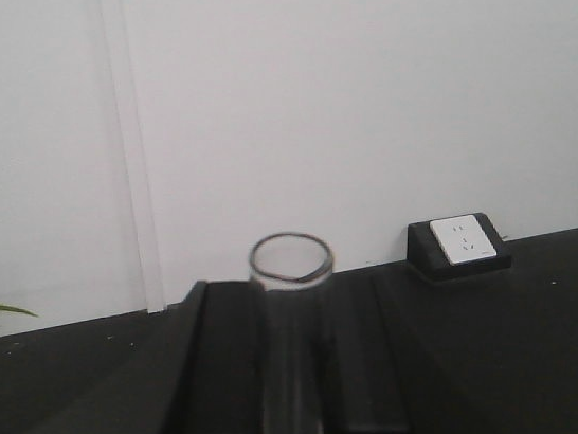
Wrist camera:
From the lens, point column 476, row 116 is about 0.86 meters away.
Point column 26, row 76 lies at roughly 0.65 meters from the camera.
Measured in 3D, the distance from point column 26, row 76 to point column 107, row 96 is 0.10 meters.
Of point column 107, row 96 and point column 410, row 60, the one sitting further away is point column 410, row 60.
Looking through the camera, point column 482, row 340 is about 0.71 meters away.
Point column 55, row 294 lies at roughly 0.76 meters from the camera.
The depth at point column 468, row 340 is 0.71 meters.
